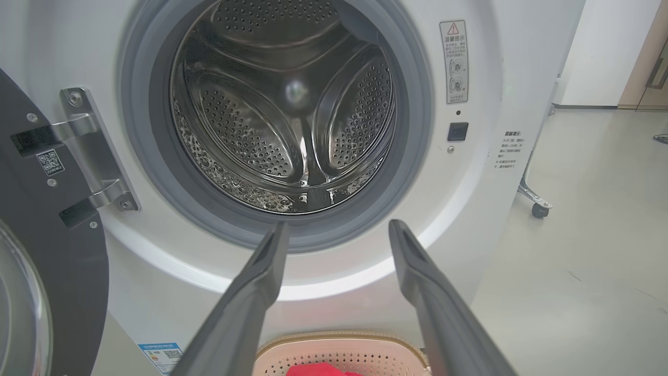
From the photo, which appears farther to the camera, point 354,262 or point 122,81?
point 354,262

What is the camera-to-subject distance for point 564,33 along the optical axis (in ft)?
0.793

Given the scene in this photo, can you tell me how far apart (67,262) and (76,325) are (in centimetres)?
6.4

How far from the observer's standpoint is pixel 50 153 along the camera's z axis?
0.217 meters

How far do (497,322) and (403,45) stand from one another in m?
0.790

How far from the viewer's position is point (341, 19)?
10.99 inches

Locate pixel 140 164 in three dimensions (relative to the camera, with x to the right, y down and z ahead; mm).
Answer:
(-232, -42, 299)

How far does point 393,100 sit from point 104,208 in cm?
37.6

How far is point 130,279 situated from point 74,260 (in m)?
0.158

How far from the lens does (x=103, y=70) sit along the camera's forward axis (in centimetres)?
24.1

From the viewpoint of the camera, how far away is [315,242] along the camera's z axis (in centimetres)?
38.3

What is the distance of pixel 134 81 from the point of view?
0.247m

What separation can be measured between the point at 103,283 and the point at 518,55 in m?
0.499

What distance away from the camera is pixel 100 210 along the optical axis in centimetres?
30.8

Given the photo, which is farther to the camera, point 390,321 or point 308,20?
point 390,321

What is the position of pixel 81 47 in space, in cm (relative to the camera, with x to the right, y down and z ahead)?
(-24.3, -14.6, 22.9)

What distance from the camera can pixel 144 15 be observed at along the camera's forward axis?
8.64 inches

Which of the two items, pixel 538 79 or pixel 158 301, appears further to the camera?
pixel 158 301

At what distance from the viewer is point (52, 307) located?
214 millimetres

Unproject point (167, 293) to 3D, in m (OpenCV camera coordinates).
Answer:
(-0.261, 0.146, 0.391)

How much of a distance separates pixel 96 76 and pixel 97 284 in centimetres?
21.6
